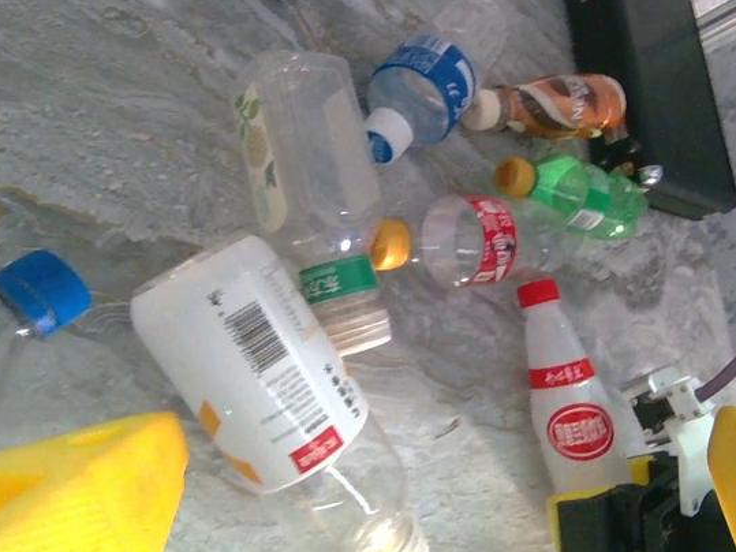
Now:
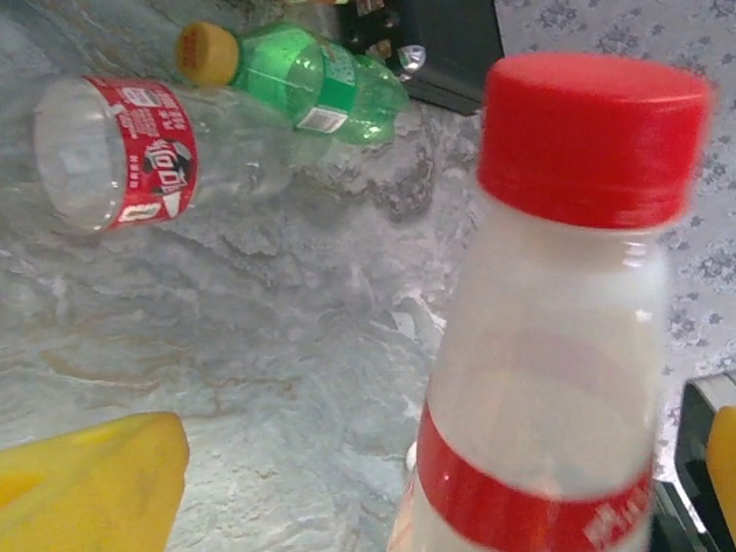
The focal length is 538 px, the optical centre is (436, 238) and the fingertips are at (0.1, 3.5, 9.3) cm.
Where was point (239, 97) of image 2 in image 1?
[536, 204]
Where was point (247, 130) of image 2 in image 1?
[543, 226]
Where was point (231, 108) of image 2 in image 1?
[532, 212]
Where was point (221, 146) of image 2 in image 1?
[529, 237]
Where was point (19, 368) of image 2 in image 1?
[408, 367]
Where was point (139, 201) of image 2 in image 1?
[486, 269]
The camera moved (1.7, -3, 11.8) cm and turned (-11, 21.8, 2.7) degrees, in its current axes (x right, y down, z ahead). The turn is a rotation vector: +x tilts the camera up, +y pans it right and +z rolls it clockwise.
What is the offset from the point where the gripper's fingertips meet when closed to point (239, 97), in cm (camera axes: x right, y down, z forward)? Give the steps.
Same point in image 1: (536, 204)
Lens distortion: small
Corrected for the turn = (536, 204) rotated by (11, -21.8, -2.7) degrees = (324, 96)
Shift in x = 324 - 239 = 85 px
Pixels from centre = 324 - 436 = -112 px
Depth = (focal length · move right - pixels from centre · move ahead) / shift = (538 · 1.7 - (-112) · 11.8) / 85 = (914.6 - (-1321.6)) / 85 = 2236.2 / 85 = 26.3 cm
Right of the camera = (x - centre x) · depth / focal length = (239 - 436) · 26.3 / 538 = -9.6 cm
Down from the camera = (y - centre y) · depth / focal length = (97 - 238) · 26.3 / 538 = -6.9 cm
From the fingertips = (right, down, depth) - fingertips = (-9.6, -6.9, 26.3) - (0.1, 3.5, 9.3) = (-9.7, -10.4, 17.0) cm
Between the fingers? no
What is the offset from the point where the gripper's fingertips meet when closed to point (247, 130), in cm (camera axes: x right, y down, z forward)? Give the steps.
Same point in image 1: (543, 226)
Lens distortion: small
Corrected for the turn = (543, 226) rotated by (11, -21.8, -2.7) degrees = (332, 120)
Shift in x = 332 - 247 = 85 px
Pixels from centre = 332 - 436 = -104 px
Depth = (focal length · move right - pixels from centre · move ahead) / shift = (538 · 1.7 - (-104) · 11.8) / 85 = (914.6 - (-1227.2)) / 85 = 2141.8 / 85 = 25.2 cm
Right of the camera = (x - centre x) · depth / focal length = (247 - 436) · 25.2 / 538 = -8.9 cm
Down from the camera = (y - centre y) · depth / focal length = (130 - 238) · 25.2 / 538 = -5.1 cm
From the fingertips = (right, down, depth) - fingertips = (-8.9, -5.1, 25.2) - (0.1, 3.5, 9.3) = (-9.0, -8.6, 15.9) cm
Between the fingers? no
